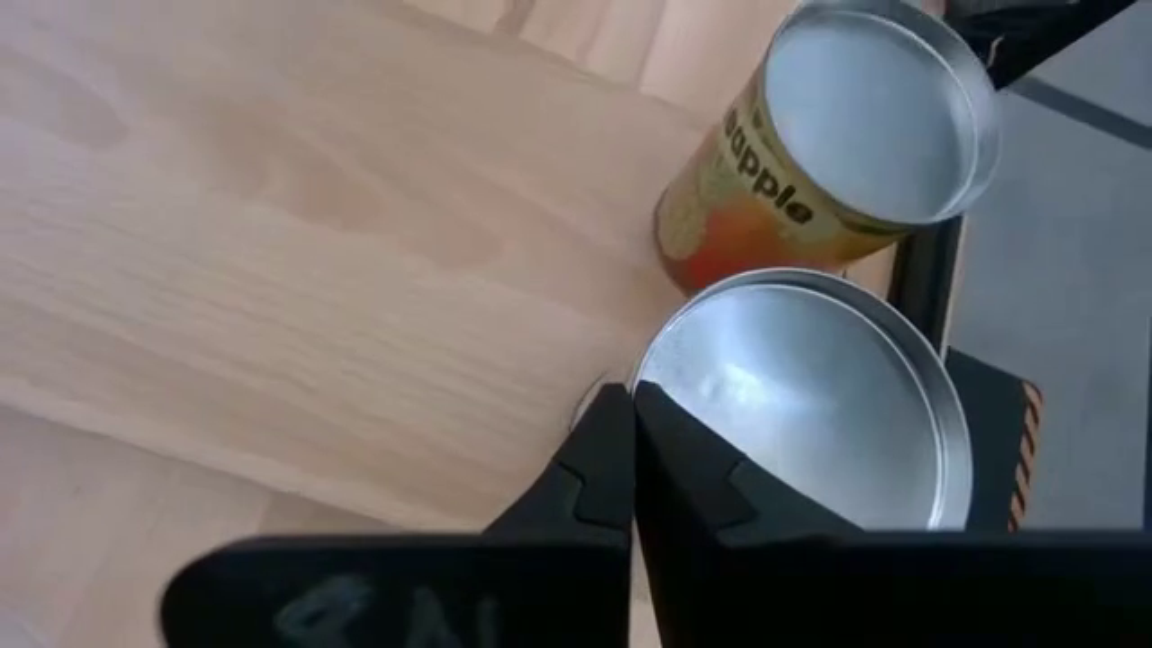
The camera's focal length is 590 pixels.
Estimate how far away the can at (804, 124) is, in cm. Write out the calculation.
Actual size ≈ 6.2 cm
Edge pixels: (769, 48), (865, 255)
Apparent size = √((865 - 769)² + (255 - 48)²) = 228 px
Distance = focal length · actual size / apparent size = 590 · 6.2 / 228 = 16.0 cm
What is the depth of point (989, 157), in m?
0.156
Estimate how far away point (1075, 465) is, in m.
1.318
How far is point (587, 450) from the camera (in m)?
0.080
